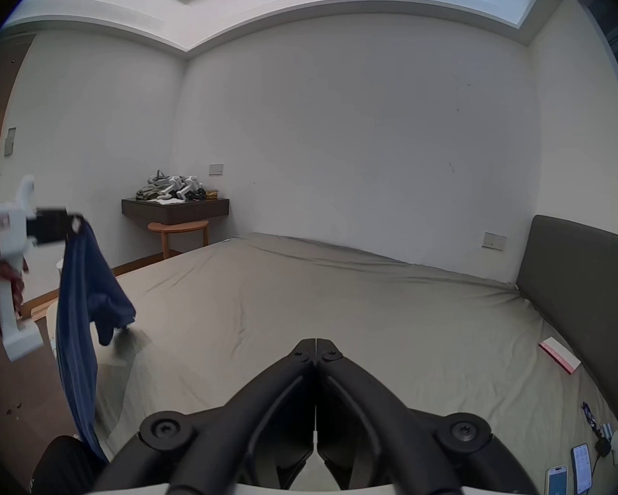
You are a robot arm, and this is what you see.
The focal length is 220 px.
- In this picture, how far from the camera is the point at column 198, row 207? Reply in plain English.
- Maybe 1.46 meters.
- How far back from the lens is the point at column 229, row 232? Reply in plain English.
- About 1.82 meters.
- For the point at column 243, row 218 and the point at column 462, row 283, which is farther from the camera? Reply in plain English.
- The point at column 243, row 218 is further.
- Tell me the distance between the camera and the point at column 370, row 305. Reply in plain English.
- It's about 0.78 meters away.
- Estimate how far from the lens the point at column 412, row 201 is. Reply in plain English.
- Somewhere near 1.22 meters.
